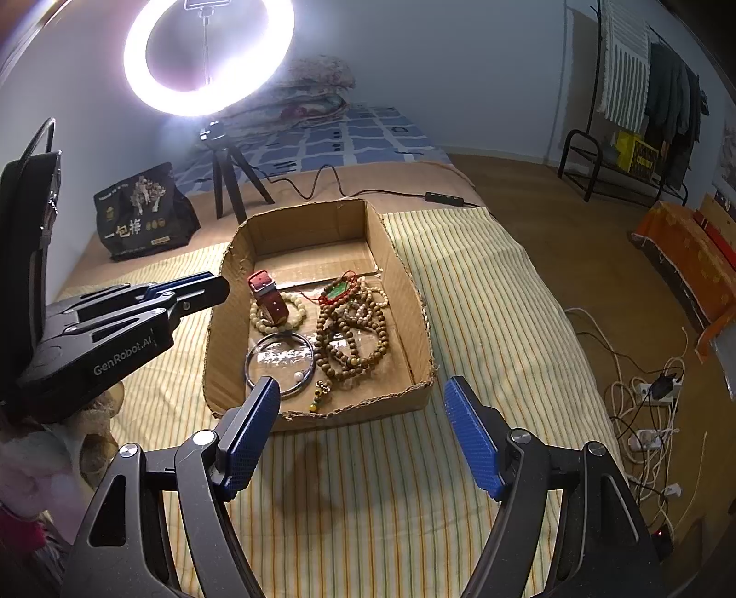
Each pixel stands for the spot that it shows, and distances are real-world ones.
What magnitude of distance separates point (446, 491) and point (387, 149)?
79.0cm

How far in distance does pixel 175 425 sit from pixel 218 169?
1.328 feet

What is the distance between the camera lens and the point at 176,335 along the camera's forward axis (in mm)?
290

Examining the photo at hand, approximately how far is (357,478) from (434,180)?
0.538 m

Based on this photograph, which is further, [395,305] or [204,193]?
[204,193]

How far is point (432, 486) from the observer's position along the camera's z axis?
181 mm

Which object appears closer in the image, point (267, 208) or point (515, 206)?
point (267, 208)

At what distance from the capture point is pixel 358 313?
286mm

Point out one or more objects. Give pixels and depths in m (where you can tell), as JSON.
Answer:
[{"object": "striped cloth", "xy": [460, 285], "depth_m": 0.317}, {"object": "pale bead bracelet", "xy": [290, 323]}, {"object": "metal bangle", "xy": [280, 364]}, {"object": "cardboard tray", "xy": [405, 295], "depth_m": 0.255}, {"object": "cardboard box", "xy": [317, 239], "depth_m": 0.372}, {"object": "green pendant", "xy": [338, 291], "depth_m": 0.307}]

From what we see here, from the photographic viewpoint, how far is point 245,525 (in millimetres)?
161

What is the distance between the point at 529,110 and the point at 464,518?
2059 mm

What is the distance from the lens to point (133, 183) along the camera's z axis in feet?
1.164

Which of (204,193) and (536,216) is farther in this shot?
(536,216)

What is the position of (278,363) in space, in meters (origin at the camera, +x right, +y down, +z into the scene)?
(-0.079, 0.054, 0.257)

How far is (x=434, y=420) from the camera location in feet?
0.714

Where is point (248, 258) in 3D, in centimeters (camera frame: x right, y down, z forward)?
(-14.5, -6.0, 33.8)

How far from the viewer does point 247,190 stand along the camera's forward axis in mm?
550

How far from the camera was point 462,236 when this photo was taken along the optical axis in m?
0.376
